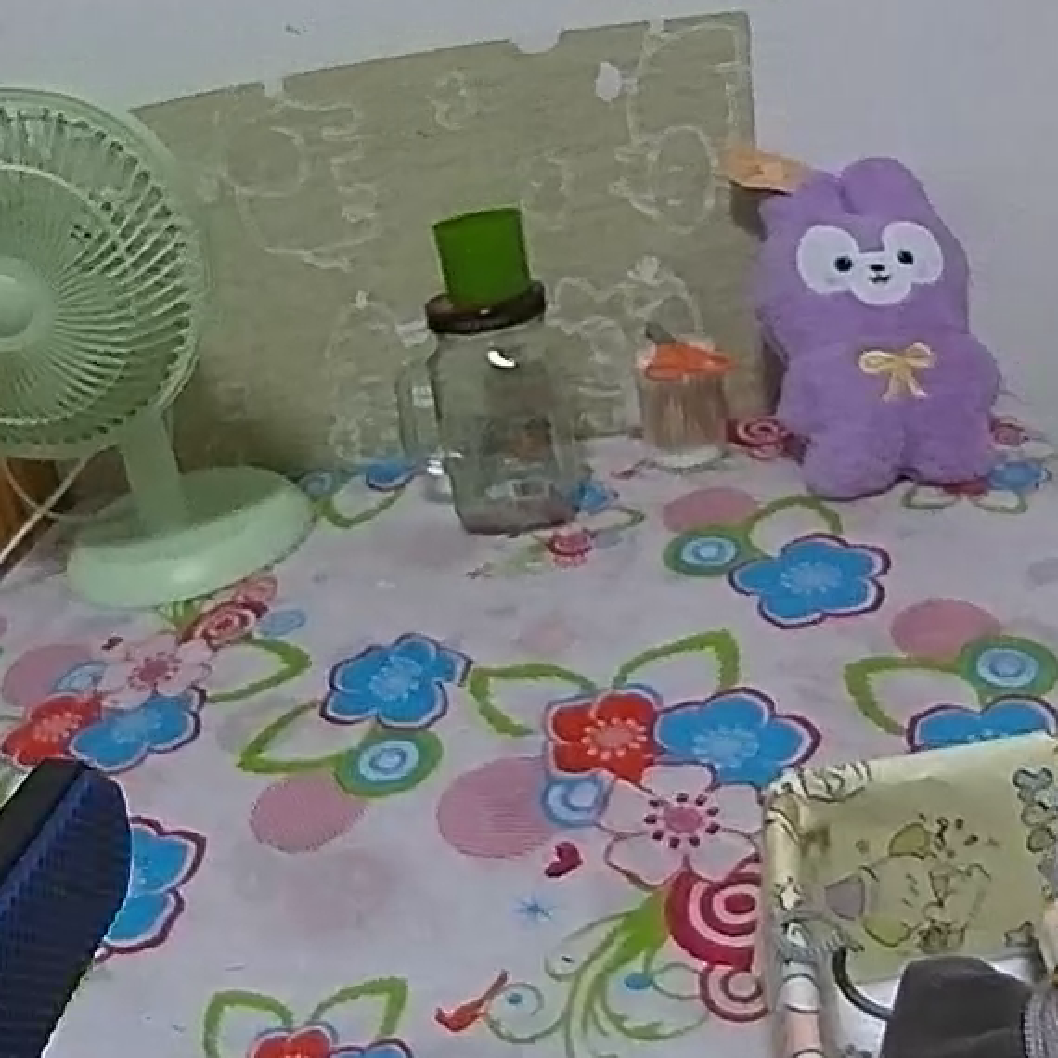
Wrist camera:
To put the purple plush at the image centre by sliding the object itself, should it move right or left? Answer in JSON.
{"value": "left"}
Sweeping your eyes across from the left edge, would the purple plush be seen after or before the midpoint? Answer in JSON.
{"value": "after"}
